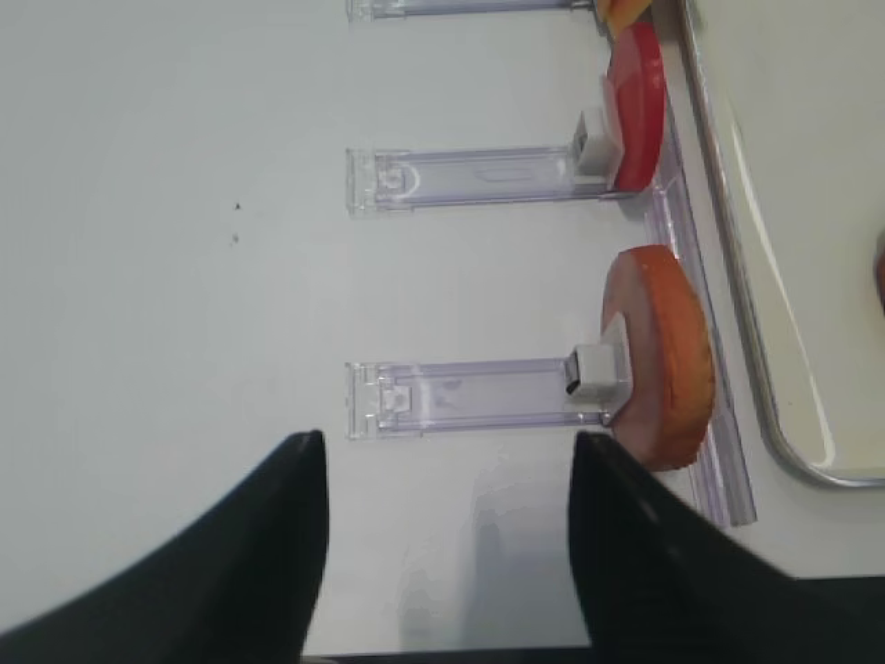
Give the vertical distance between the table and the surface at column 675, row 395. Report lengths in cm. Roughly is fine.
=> 9 centimetres
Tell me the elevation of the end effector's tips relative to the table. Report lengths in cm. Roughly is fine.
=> 21 centimetres
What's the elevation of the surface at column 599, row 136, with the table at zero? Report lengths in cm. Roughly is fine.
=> 4 centimetres
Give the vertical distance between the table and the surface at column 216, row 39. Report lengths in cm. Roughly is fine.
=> 0 centimetres
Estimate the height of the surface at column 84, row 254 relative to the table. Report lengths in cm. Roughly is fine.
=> 0 centimetres
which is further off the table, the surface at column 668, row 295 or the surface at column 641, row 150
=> The surface at column 668, row 295
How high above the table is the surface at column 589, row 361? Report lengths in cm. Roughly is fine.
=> 4 centimetres
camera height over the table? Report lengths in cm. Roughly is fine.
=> 33 centimetres
